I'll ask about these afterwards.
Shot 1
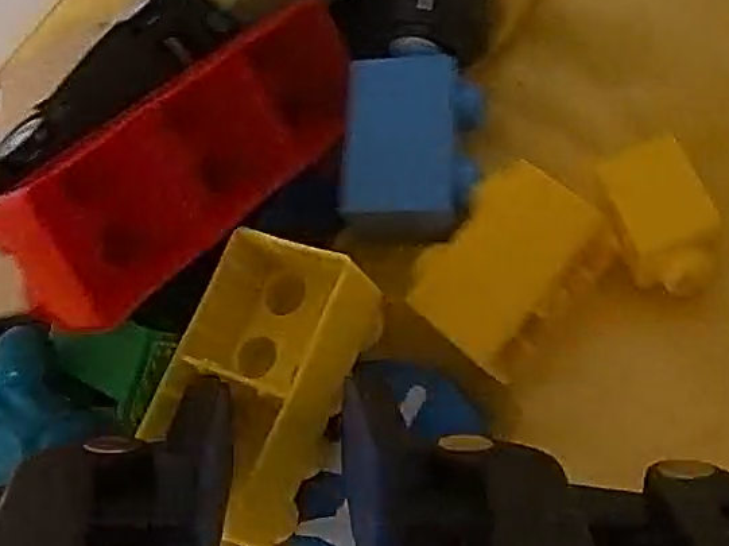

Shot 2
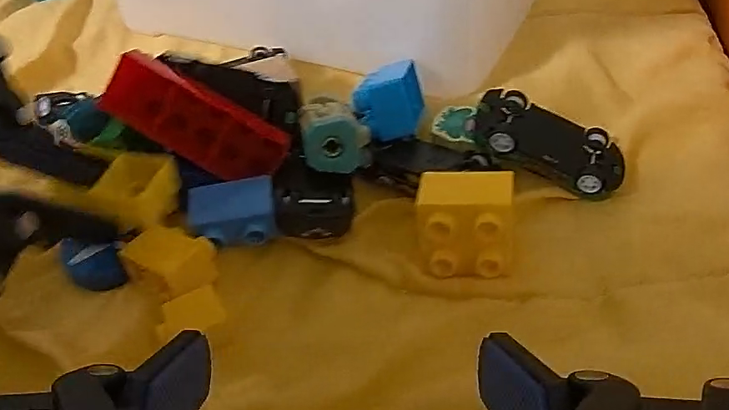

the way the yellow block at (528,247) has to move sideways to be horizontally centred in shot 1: left.
